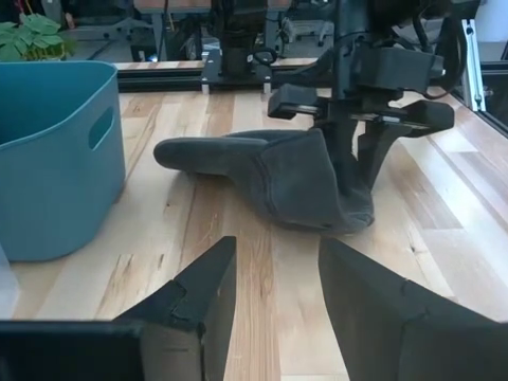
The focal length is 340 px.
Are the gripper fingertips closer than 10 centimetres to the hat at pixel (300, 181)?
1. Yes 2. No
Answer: 2
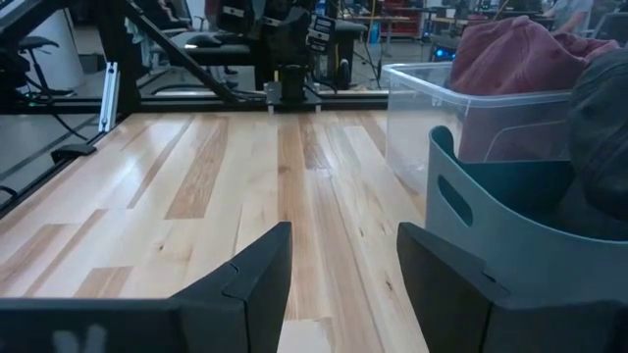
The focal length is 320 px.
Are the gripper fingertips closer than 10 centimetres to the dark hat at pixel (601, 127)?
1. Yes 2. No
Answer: 2
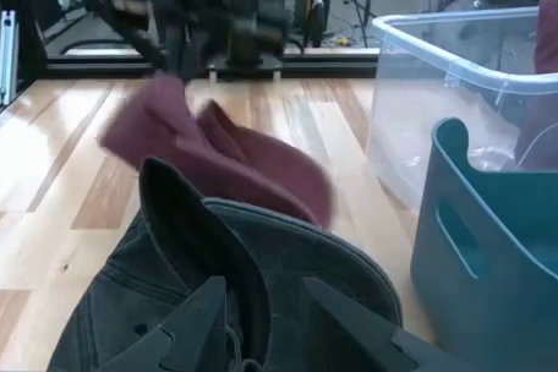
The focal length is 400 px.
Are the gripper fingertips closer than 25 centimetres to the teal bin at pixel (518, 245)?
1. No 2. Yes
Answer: 2
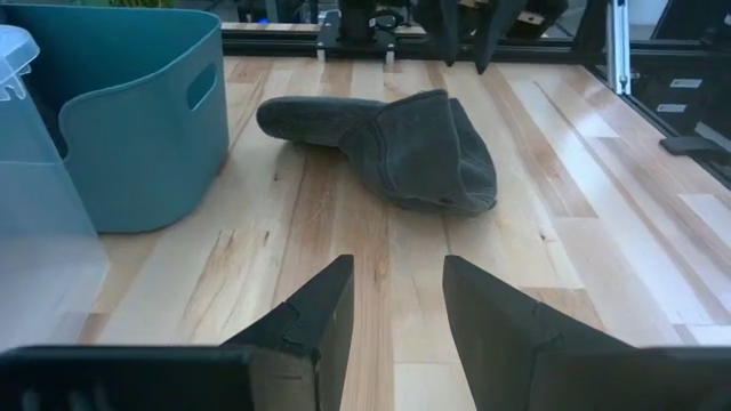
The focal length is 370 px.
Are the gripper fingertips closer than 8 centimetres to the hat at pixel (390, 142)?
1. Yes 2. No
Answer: 2
